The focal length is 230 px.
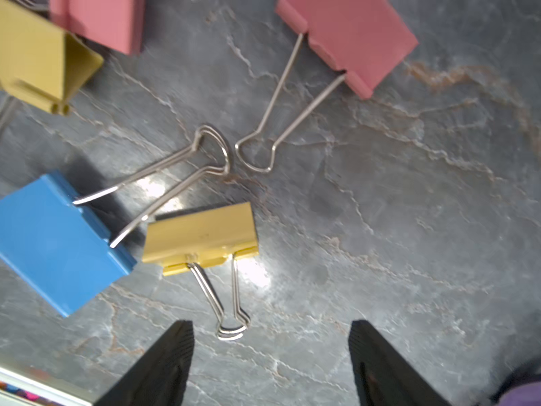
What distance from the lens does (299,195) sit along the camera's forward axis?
122mm

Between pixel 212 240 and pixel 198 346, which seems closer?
pixel 212 240

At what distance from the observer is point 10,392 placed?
12.8 cm

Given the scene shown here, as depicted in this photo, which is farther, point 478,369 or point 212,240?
point 478,369

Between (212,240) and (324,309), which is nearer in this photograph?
(212,240)

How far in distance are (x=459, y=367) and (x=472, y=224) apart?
12.8 centimetres

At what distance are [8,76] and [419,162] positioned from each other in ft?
0.58

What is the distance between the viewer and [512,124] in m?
0.13

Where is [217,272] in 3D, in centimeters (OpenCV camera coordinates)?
(-3.0, 3.7, 13.0)

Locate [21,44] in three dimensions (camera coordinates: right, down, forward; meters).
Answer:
(-0.080, -0.048, 0.071)

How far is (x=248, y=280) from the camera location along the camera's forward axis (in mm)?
135

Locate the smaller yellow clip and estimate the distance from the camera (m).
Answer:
(199,235), 0.104 m

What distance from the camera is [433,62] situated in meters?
0.11

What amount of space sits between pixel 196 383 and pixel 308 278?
0.347ft

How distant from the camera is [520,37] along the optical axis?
11.2 cm

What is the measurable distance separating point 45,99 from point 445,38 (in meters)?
0.17

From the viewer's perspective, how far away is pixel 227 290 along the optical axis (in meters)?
0.14

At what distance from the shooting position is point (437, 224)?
0.14m
